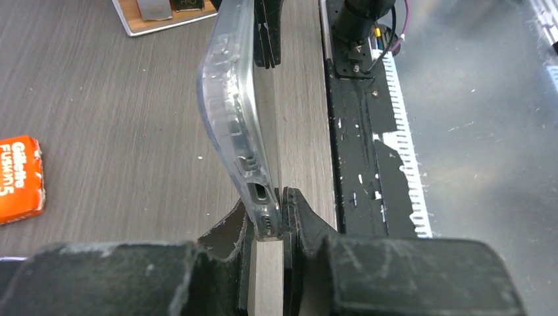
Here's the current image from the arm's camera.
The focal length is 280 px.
### Is the point at <190, 37> or the point at <117, 186> the nearer one?
(A) the point at <190, 37> (B) the point at <117, 186>
B

### Depth to the point at <422, 19>, please.
(A) 1250 millimetres (B) 580 millimetres
B

### I need to know which is nearer the camera, the point at <165, 160> or the point at <537, 131>.
(A) the point at <165, 160> (B) the point at <537, 131>
A

### Checking: how far is the point at <532, 116> from my camera right now?
(A) 1417 millimetres (B) 312 millimetres (C) 517 millimetres (D) 856 millimetres
C

### Give me the range from the camera to the point at <301, 209>.
(A) 110 millimetres (B) 55 millimetres
A

### Find the real distance, not the image one, between the point at <422, 19> and the point at <537, 131>.
(A) 300 millimetres (B) 145 millimetres
A

